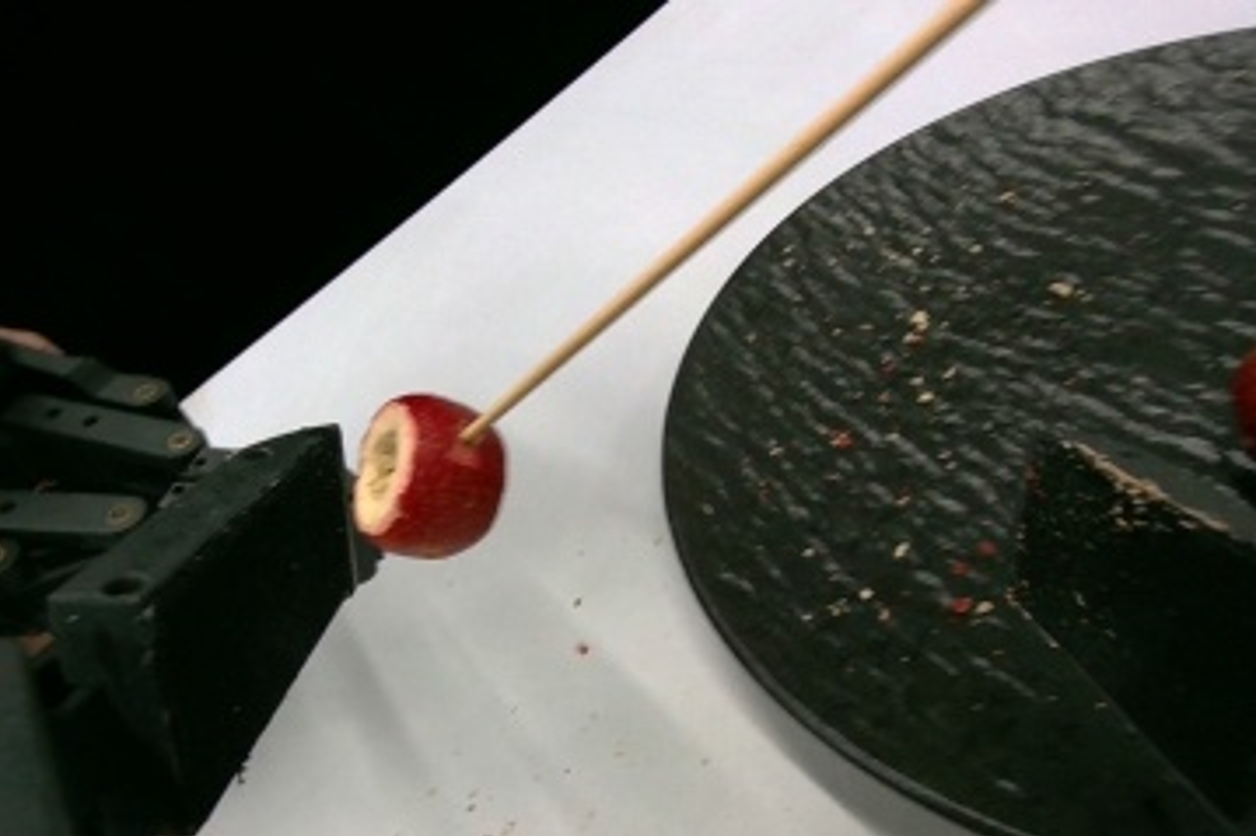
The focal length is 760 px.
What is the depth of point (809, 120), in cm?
31.8
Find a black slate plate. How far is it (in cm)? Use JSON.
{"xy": [1026, 288], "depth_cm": 18.6}
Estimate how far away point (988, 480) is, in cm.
15.7
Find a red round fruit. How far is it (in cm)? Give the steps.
Position in the image: (428, 491)
Edges: (418, 557), (442, 398)
Size in the image = √((442 − 418)² + (557 − 398)²) = 161 px
Real size ≈ 3.2 cm
Depth = focal length × real size / size in the image = 760 × 3.2 / 161 = 15.1 cm
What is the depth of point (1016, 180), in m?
0.206
